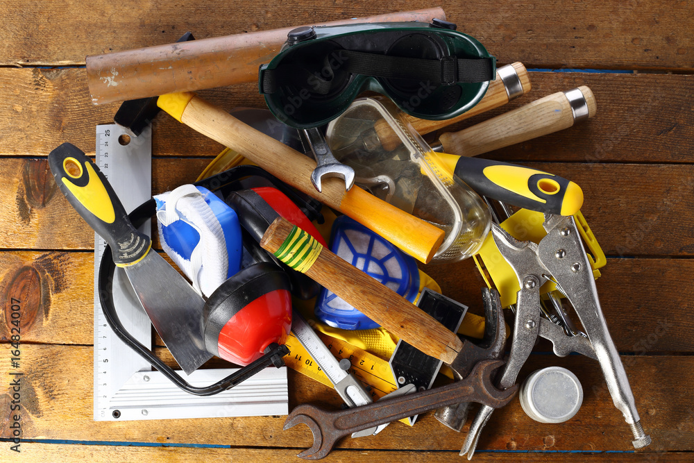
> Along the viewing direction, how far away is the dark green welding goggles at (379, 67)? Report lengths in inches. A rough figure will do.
16 in.
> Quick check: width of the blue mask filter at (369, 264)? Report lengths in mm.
84 mm.
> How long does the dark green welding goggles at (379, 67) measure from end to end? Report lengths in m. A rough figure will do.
0.19 m.
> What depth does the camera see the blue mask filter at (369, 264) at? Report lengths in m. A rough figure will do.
0.44 m.
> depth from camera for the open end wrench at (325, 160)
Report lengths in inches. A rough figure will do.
16 in.
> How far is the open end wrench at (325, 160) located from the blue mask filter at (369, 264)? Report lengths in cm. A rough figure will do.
9 cm.
